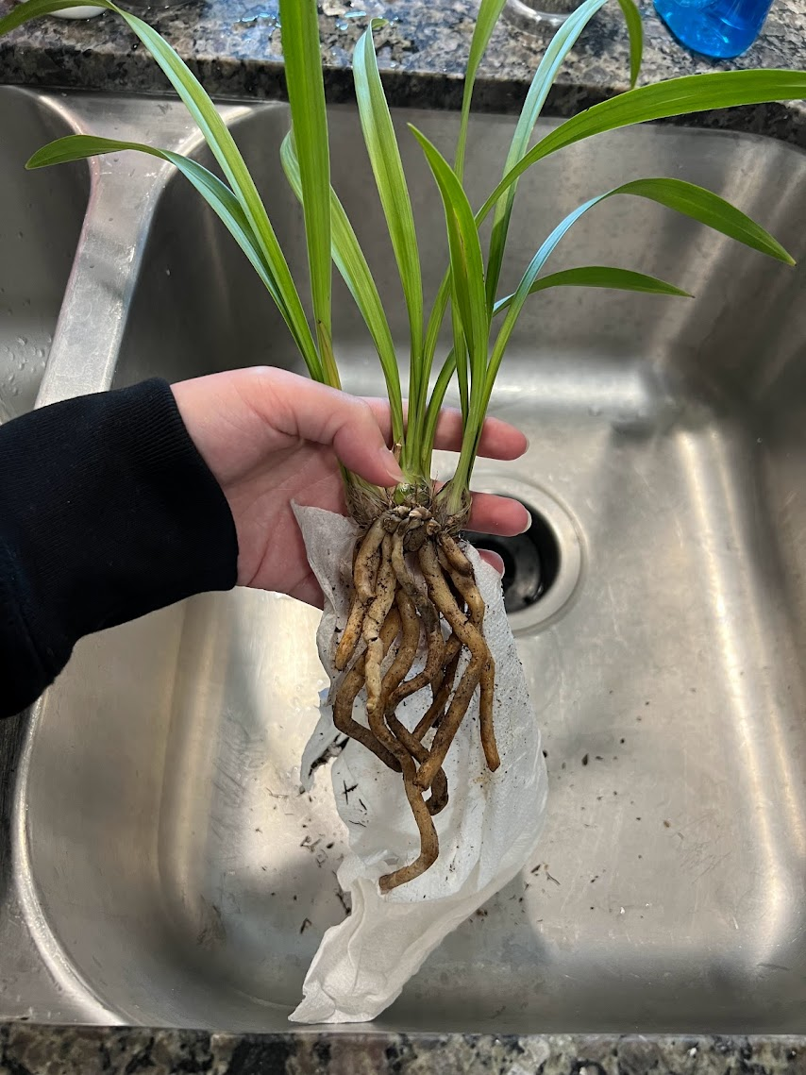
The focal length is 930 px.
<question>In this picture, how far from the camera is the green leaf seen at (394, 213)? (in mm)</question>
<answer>around 432 mm</answer>
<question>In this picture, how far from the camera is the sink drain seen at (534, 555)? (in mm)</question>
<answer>around 644 mm</answer>
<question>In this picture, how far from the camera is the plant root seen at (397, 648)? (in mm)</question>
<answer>around 450 mm</answer>
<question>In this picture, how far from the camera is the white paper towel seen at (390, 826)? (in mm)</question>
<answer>around 456 mm</answer>
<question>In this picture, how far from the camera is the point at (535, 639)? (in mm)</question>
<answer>around 609 mm</answer>
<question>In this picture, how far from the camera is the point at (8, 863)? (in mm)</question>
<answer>around 391 mm</answer>
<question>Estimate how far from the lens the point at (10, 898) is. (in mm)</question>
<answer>around 385 mm</answer>
